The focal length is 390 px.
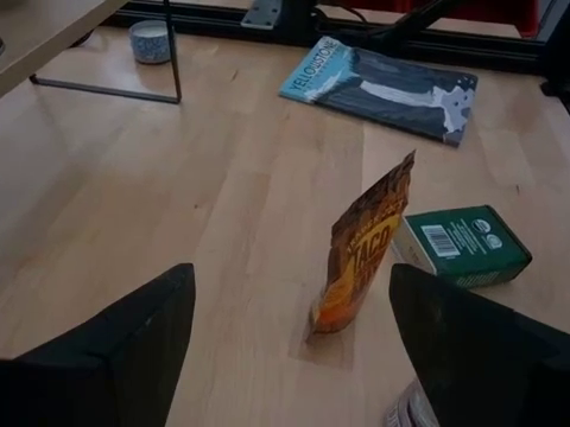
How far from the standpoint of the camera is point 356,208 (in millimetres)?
195

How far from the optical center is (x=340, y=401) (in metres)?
0.237

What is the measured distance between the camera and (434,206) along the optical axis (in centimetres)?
36.2

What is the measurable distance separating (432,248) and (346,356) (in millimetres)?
102

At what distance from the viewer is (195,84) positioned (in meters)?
0.485

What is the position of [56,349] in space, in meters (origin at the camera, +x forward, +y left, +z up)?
(0.059, 0.037, -0.022)

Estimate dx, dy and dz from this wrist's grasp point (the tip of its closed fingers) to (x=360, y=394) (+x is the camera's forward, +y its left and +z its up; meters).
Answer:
(0.132, -0.044, -0.093)

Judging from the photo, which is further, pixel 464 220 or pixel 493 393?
pixel 464 220

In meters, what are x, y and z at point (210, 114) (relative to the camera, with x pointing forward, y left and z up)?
(0.441, 0.086, 0.115)

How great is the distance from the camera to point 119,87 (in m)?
0.470

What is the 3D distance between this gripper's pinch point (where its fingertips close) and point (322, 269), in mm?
197

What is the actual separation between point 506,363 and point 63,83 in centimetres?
54.4

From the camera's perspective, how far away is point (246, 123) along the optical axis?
0.432 metres

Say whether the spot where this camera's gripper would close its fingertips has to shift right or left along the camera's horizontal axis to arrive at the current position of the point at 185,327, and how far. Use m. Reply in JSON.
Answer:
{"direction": "left", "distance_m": 0.028}

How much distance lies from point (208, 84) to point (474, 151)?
32.2 centimetres

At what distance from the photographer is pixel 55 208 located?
327 mm

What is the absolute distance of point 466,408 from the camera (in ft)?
0.253

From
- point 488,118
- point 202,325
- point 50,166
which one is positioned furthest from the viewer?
point 488,118

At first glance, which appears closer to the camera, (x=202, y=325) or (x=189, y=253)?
(x=202, y=325)

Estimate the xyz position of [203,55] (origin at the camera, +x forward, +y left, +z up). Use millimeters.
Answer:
(540, 116, 226)

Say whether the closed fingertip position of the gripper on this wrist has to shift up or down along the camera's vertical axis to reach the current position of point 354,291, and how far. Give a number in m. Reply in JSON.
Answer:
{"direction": "down", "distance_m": 0.027}

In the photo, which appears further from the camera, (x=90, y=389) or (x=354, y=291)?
(x=354, y=291)

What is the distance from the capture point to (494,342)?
69 mm

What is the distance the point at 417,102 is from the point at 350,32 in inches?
6.83

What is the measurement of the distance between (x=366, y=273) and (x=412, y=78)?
36.5cm

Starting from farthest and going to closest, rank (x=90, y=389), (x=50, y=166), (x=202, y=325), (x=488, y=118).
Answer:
(x=488, y=118)
(x=50, y=166)
(x=202, y=325)
(x=90, y=389)

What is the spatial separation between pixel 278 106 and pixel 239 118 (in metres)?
0.053
